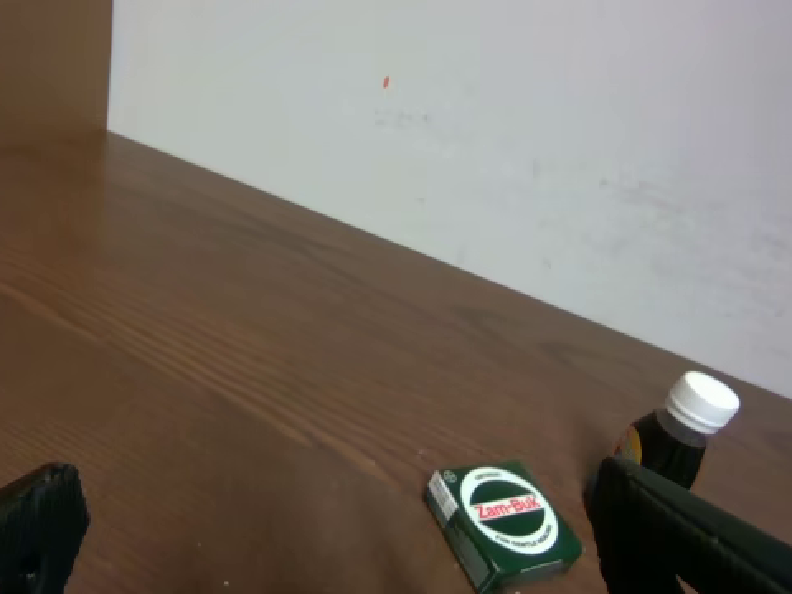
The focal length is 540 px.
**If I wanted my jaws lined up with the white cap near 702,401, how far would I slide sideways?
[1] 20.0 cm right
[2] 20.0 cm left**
[1]

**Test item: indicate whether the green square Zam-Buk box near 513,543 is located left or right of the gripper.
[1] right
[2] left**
[1]

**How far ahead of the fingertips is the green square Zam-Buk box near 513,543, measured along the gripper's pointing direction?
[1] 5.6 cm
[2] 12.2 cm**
[2]

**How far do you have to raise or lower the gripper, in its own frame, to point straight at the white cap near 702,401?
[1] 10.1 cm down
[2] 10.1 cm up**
[1]

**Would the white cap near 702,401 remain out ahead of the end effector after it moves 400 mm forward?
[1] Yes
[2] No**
[2]

